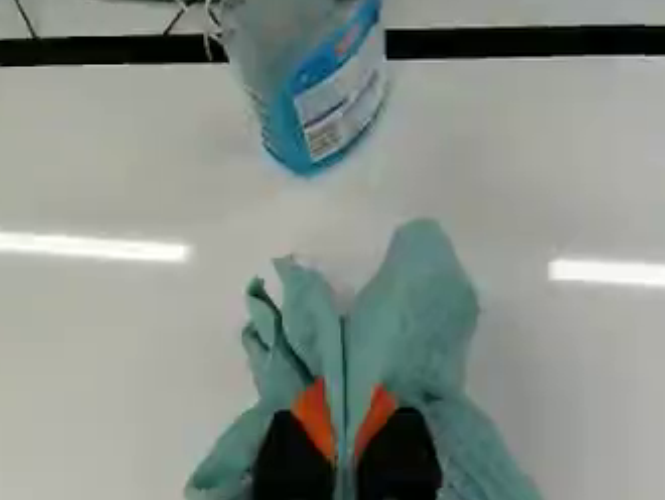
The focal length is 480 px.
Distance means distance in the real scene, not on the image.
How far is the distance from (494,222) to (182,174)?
0.847 ft

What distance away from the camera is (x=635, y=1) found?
17.17 inches

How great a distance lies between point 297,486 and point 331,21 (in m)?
0.268

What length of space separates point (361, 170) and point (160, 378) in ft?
0.745

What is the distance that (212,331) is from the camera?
0.363 meters

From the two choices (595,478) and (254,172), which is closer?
(595,478)

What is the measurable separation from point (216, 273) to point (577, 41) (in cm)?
36.2

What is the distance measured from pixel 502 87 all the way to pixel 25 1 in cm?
45.6

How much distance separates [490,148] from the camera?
15.75 inches

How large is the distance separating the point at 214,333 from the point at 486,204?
0.234 m

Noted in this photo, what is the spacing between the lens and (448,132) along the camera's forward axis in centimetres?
40.9

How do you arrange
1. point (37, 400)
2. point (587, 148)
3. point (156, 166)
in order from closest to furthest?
point (37, 400), point (587, 148), point (156, 166)

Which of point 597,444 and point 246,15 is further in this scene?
point 597,444

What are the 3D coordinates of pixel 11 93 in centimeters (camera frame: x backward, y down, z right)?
(-46.3, -14.1, -29.4)

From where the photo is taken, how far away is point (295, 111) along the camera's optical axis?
333 mm

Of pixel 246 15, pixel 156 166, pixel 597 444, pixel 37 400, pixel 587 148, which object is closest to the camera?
pixel 246 15

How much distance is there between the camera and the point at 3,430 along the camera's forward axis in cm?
34.8

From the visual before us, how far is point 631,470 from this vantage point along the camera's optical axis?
300mm

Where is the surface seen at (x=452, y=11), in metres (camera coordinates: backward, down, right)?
(-0.450, -0.208, 0.106)

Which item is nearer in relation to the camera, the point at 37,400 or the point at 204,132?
the point at 37,400

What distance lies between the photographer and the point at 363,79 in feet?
1.158

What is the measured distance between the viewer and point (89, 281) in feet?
1.272

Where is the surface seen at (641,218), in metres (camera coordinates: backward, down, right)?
(-0.366, -0.023, 0.235)
